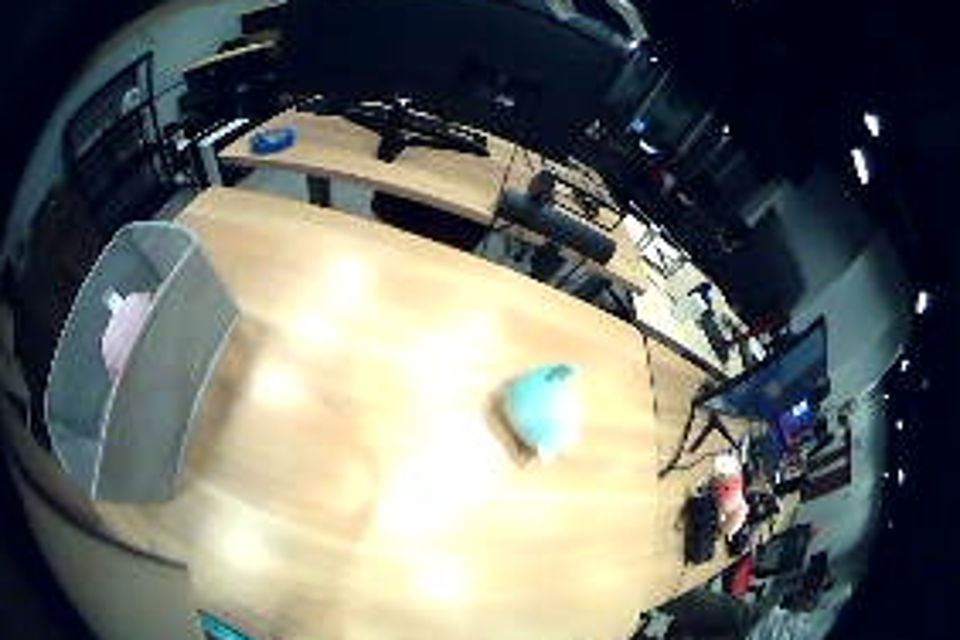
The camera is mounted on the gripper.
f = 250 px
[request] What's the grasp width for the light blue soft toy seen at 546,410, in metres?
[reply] 0.103 metres
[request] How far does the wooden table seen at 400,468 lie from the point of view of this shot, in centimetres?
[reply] 30.7 centimetres
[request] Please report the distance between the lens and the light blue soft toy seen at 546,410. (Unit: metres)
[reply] 0.313 metres
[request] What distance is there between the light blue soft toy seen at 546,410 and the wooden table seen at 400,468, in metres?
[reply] 0.206 metres
